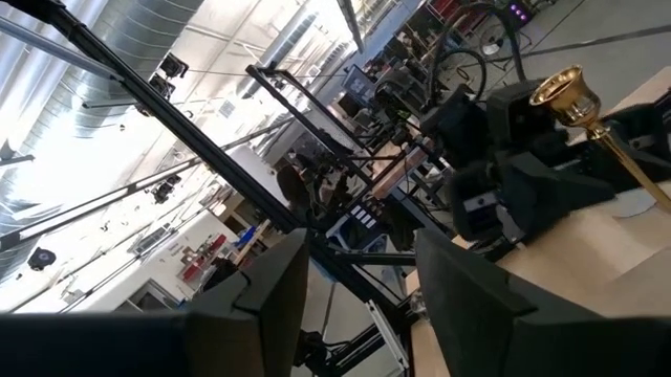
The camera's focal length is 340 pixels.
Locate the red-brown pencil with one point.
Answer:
I can't see the red-brown pencil here.
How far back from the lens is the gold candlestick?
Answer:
The gold candlestick sits 8.7 inches from the camera.
